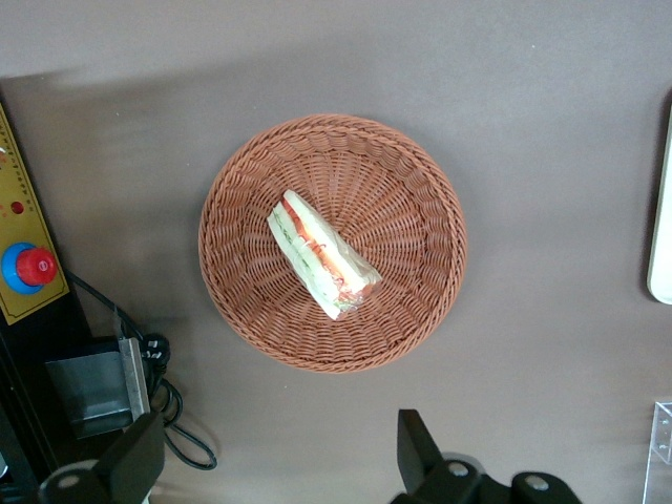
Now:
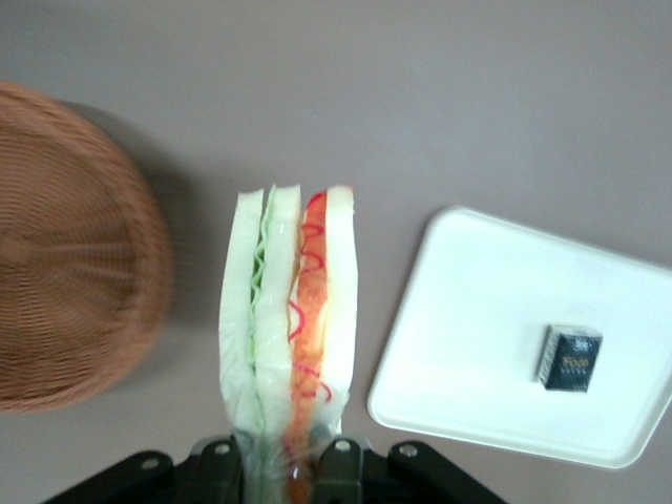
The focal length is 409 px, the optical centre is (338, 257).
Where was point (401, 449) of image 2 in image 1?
on the gripper
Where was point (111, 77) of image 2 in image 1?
[363, 82]
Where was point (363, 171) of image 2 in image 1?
[593, 73]
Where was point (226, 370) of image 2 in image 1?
moved
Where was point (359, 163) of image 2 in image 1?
[587, 67]
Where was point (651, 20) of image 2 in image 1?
out of view
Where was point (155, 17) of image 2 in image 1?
[384, 18]
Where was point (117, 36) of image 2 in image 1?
[359, 47]
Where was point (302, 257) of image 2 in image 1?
out of view
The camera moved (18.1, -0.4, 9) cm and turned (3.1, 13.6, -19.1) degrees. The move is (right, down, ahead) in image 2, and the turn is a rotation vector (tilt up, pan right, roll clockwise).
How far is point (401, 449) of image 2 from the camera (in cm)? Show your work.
In image 1: it moves with the camera, so can't triangulate
Depth ≈ 11.2 cm
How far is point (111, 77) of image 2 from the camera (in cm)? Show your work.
In image 1: (363, 82)
Lens distortion: small
Without the rotation = (363, 82) rotated by (-3.1, -13.6, 19.1) degrees = (319, 109)
Shift in x = 319 - 111 = 208 px
Pixels from centre = 319 - 338 = -19 px
Depth = (focal length × move right - pixels from centre × move ahead) / shift = (409 × 18.1 - (-19) × 9) / 208 = (7402.9 - (-171)) / 208 = 7573.9 / 208 = 36.4 cm
